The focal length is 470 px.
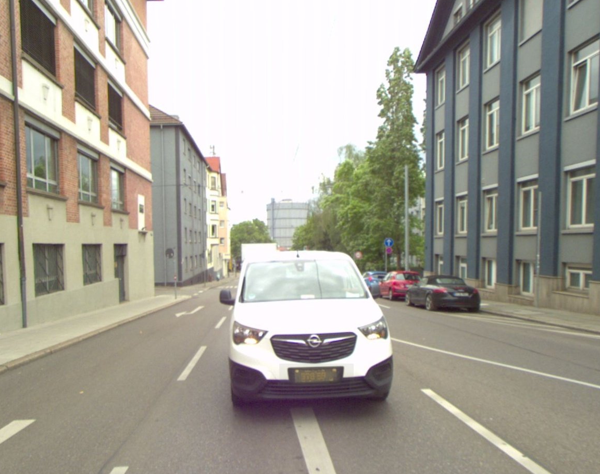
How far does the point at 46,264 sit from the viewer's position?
555 inches

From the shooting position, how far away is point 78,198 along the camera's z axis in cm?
1664

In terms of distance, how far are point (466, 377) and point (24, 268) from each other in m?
11.3

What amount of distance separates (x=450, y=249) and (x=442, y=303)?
32.8 feet

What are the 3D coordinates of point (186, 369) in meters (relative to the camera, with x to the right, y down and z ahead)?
(-1.99, 2.28, 7.83)

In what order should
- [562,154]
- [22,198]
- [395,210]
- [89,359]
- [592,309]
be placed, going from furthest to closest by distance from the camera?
[395,210] > [562,154] > [592,309] > [22,198] > [89,359]

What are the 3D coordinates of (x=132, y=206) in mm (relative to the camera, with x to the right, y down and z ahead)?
(-8712, -1555, 23843)

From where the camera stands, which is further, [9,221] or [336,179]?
[336,179]

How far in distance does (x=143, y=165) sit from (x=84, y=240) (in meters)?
10.4

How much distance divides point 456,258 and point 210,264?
40167mm

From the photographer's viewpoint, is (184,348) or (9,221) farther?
(9,221)

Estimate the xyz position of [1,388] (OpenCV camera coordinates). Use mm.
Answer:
(-4656, 2345, 6785)

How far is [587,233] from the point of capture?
16.1 m

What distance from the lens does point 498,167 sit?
72.0 feet

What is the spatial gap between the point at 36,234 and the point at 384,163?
32.9 m

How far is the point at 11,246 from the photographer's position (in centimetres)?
1173

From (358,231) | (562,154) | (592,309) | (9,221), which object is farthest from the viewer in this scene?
(358,231)

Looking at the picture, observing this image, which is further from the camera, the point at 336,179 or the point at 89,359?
the point at 336,179

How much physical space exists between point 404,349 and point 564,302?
998cm

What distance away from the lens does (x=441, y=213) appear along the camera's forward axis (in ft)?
96.2

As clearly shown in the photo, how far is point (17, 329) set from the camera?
1180cm

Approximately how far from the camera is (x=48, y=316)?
13.6m

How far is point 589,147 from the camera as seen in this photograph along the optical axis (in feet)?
53.1
